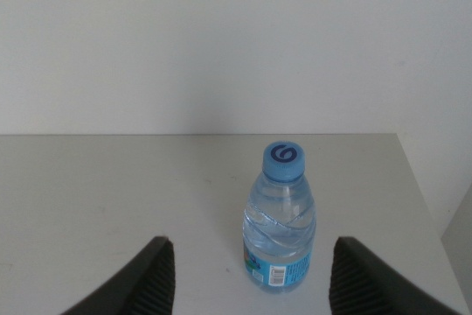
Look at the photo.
### How far ahead of the fingertips, in the direction they point, is the bottle? (in millimeters)
191

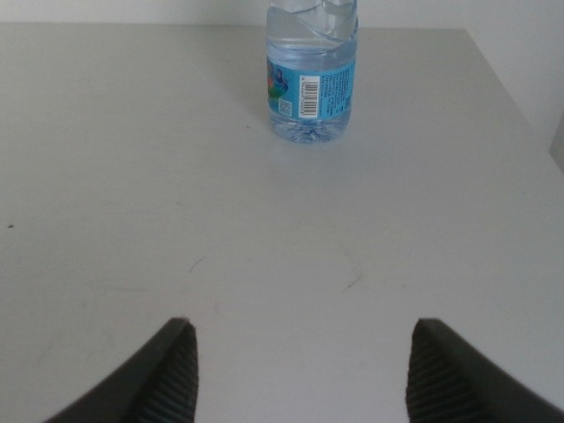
### How far ahead of the fingertips, in the direction they point, is the bottle near (310, 42)? (in millimeters)
281

